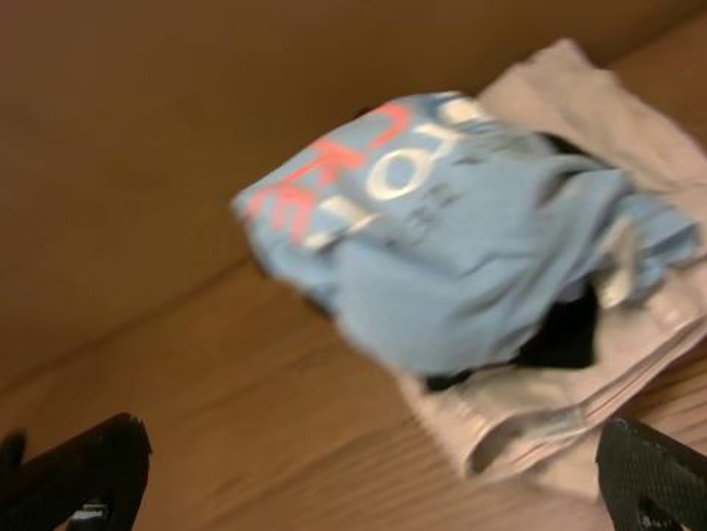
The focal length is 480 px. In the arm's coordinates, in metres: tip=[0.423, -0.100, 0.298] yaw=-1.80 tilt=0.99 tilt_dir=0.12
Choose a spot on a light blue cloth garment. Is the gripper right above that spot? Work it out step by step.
Light blue cloth garment: pixel (427, 220)
Where the gripper would land: (564, 489)
Gap right in the image ≈ -0.030 m
Gap up in the image ≈ 0.128 m
Image right, in the arm's axes = (cos(yaw), sin(yaw)) = (cos(-1.80), sin(-1.80)) = (-0.227, -0.974)
Image up, in the arm's axes = (-sin(yaw), cos(yaw)) = (0.974, -0.227)
Move = gap right × image right + gap up × image up = -0.030 × (-0.227, -0.974) + 0.128 × (0.974, -0.227) = (0.131, 0.000) m
New position = tip + move = (0.423, -0.100) + (0.131, 0.000) = (0.554, -0.100) m
Distance to move = √(0.131² + 0.000²) = 0.131 m
Lined up (within 0.02 m)? 0.131 ≥ 0.02, so no
